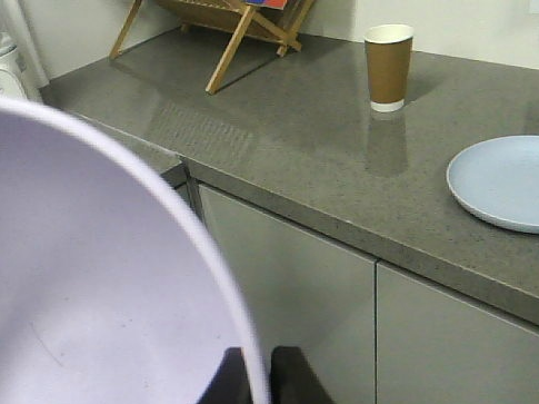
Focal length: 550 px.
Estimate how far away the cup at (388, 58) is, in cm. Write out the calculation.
Physical size ≈ 14.9 cm
Edges: (388, 25), (388, 111)
Size in pixels = 111 - 25 = 86 px
Distance = focal length · physical size / size in pixels = 550 · 14.9 / 86 = 95.3 cm
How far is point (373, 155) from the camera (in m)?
0.893
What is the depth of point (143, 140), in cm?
105.6
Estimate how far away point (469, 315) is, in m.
0.704
